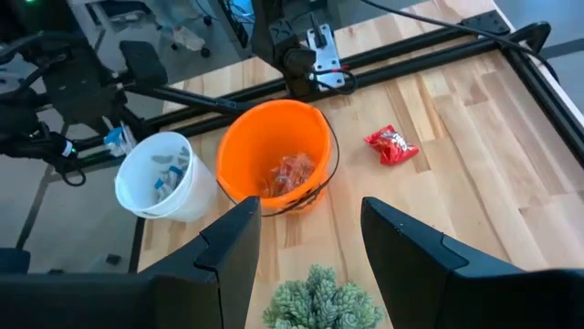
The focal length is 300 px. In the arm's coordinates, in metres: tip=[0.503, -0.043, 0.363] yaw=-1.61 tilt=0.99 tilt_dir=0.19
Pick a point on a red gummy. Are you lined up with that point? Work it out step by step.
Red gummy: at (386, 141)
Where the gripper would land if lowered straight down: (380, 313)
Gap right in the picture ≈ 0.047 m
Gap up in the picture ≈ 0.254 m
Picture right, in the arm's axes = (cos(yaw), sin(yaw)) = (cos(-1.61), sin(-1.61)) = (-0.039, -0.999)
Picture up, in the arm's axes = (-sin(yaw), cos(yaw)) = (0.999, -0.039)
Move = gap right × picture right + gap up × picture up = 0.047 × (-0.039, -0.999) + 0.254 × (0.999, -0.039) = (0.252, -0.057) m
Target = tip + move = (0.503, -0.043) + (0.252, -0.057) = (0.755, -0.100) m
Length of the move = √(0.252² + (-0.057)²) = 0.258 m
Lined up (within 0.02 m)? 0.258 ≥ 0.02, so no
